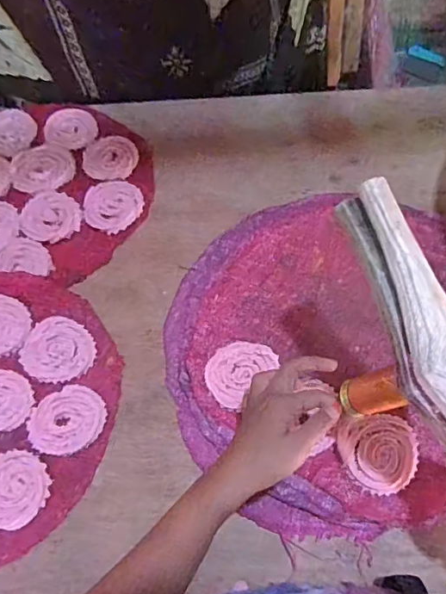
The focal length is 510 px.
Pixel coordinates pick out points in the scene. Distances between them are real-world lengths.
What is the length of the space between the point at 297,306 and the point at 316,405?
16.4 cm

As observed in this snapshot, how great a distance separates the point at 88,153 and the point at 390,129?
0.407m

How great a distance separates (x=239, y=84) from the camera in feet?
2.521

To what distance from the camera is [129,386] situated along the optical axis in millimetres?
563

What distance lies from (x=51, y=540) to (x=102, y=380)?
169 millimetres

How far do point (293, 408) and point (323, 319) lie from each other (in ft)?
0.530

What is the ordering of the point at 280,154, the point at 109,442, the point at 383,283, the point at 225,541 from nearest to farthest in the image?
the point at 383,283 → the point at 225,541 → the point at 109,442 → the point at 280,154

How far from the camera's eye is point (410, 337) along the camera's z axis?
34.9 centimetres

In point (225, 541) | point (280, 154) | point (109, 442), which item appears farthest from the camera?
point (280, 154)

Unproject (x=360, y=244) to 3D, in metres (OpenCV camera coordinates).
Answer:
(0.105, -0.037, 0.379)

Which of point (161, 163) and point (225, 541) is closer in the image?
point (225, 541)

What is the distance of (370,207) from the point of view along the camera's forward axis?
1.232 feet

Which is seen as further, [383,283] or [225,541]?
[225,541]

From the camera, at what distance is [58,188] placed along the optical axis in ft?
2.326

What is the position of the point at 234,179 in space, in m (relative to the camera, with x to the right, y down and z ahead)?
(0.020, -0.147, 0.692)

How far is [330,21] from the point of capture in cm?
73.7

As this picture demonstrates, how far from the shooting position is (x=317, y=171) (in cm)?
67.8

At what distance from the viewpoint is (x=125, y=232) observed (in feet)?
2.186

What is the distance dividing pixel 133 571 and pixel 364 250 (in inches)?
12.08

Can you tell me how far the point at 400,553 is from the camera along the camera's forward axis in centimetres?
44.6

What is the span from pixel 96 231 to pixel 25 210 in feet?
0.329

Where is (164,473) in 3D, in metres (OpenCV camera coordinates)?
(-0.058, 0.185, 0.515)
